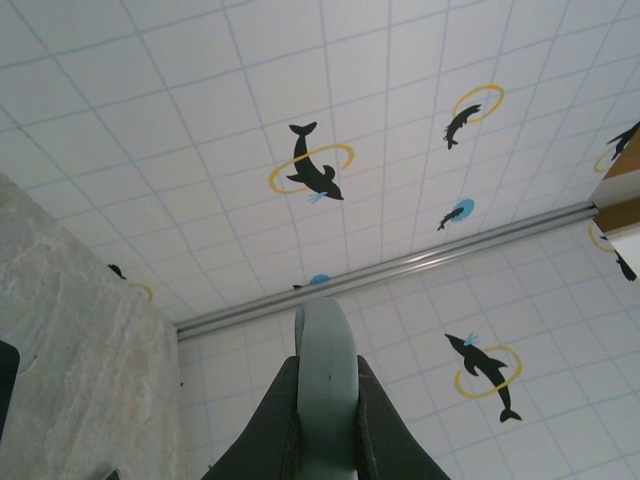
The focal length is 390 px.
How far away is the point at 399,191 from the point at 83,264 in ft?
1.598

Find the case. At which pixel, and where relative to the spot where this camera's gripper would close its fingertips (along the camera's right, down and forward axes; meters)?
[327, 350], offset (0.000, -0.010, -0.012)

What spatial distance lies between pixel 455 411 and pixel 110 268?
2.082ft

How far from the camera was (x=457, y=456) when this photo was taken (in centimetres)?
67.1

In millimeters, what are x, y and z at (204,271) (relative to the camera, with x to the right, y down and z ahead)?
(-205, 53, 701)

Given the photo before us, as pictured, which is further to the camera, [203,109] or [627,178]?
[627,178]

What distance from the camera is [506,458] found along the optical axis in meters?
0.662

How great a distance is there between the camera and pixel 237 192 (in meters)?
0.565

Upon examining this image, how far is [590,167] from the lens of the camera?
0.771 m

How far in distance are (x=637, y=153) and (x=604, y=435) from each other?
977mm

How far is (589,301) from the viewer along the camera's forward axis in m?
0.786

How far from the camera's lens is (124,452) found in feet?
1.580

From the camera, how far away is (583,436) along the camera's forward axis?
2.187 ft

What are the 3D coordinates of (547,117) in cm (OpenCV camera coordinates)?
(36.2, -19.7, 61.5)

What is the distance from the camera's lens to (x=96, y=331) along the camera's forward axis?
49.8 cm

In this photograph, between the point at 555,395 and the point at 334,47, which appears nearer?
the point at 334,47

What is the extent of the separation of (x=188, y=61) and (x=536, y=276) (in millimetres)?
777

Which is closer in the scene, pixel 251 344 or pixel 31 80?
pixel 31 80
